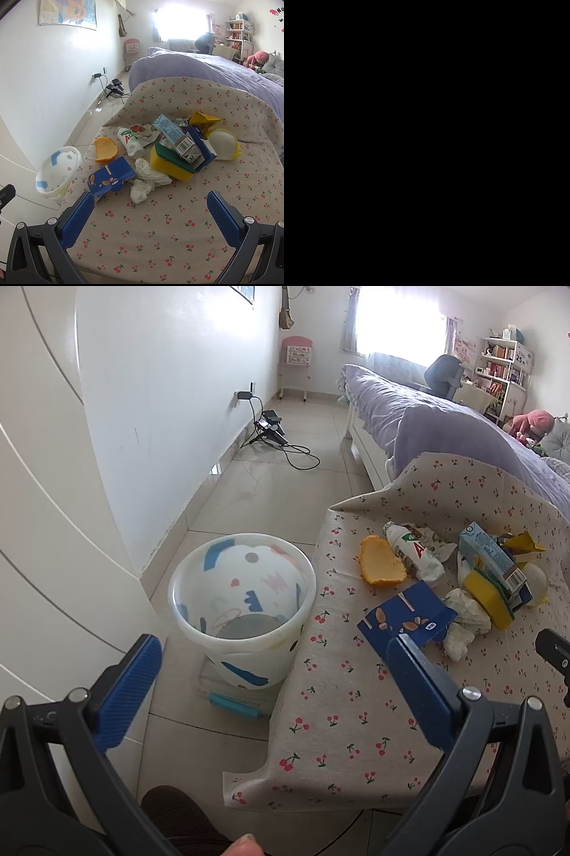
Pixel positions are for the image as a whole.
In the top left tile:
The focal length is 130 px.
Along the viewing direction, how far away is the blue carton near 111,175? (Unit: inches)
10.7
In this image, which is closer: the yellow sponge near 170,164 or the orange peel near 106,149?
yellow sponge
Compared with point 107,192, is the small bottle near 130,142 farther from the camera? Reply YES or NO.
YES
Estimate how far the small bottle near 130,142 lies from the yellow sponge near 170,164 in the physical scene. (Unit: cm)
12.7
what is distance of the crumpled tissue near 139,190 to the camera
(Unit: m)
0.245
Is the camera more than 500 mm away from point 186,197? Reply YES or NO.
NO
